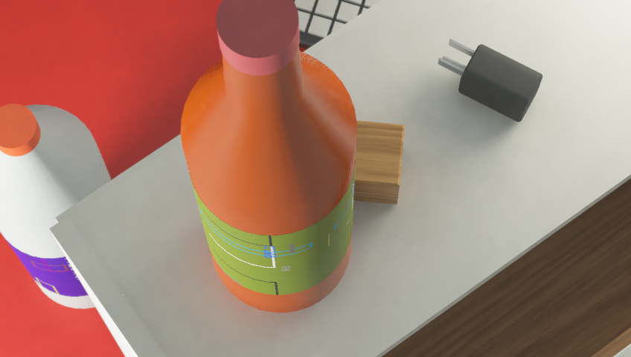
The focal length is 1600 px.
Question: What is the depth value of the charger located at (495, 79)? Measure in centimeters. Round it.
Answer: 86 centimeters

Question: Tell me the distance between the camera and the bottle located at (271, 160). Measure in centimeters. Round it.
Answer: 65 centimeters

Question: What distance separates the bottle located at (271, 160) from the charger located at (495, 79)? Measure in centimeters. Round it.
Answer: 24 centimeters

Question: distance camera point (408, 163)
Measure in centimeters. Round it.
Answer: 88 centimeters

Question: Estimate the camera's range to the cube located at (378, 161). Measure in centimeters. Round it.
Answer: 84 centimeters

Question: When you look at this photo, can you tell me which of the two, point (28, 111) or point (47, 287), is positioned farther away from the camera that took it?
Answer: Point (47, 287)

Question: Nearer to camera: point (208, 56), or point (216, 104)?
Answer: Point (216, 104)

Question: Of point (332, 303) and point (0, 239), which one is farther from the camera?
Answer: Point (0, 239)

